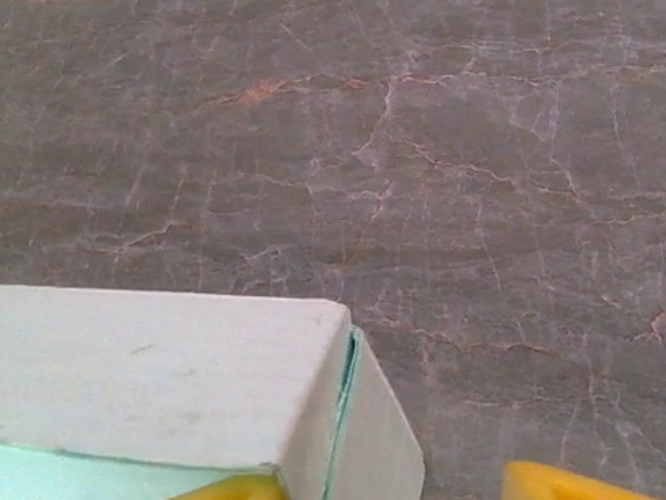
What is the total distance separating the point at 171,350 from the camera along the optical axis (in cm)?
10.6

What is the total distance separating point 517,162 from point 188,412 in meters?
0.185

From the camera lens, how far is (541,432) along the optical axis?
0.190 m

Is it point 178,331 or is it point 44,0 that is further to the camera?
point 44,0

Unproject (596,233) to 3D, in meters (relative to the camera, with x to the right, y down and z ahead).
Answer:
(0.094, -0.006, 0.219)

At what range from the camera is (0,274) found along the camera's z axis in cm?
27.1

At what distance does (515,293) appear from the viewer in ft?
0.705

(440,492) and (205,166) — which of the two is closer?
(440,492)

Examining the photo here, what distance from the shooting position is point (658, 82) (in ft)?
0.807

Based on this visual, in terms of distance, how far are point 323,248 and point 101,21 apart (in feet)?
0.636

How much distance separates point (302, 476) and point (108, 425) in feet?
0.093

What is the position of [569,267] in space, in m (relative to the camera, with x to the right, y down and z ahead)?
(0.082, 0.006, 0.215)

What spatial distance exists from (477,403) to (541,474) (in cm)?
12.0

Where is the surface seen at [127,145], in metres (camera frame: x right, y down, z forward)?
(-0.091, -0.046, 0.293)

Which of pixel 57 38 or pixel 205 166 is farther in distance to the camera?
pixel 57 38

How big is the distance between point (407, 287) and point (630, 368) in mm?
79

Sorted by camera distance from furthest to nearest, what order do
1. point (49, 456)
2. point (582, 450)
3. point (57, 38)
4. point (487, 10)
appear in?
point (57, 38)
point (487, 10)
point (582, 450)
point (49, 456)

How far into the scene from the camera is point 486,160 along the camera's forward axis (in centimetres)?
24.6

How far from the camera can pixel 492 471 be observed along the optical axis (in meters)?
0.188

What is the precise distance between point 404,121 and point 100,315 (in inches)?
6.90

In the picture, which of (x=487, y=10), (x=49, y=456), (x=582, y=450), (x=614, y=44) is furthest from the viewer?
(x=487, y=10)

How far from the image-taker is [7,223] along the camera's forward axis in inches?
11.21

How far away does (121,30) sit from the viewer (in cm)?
33.7
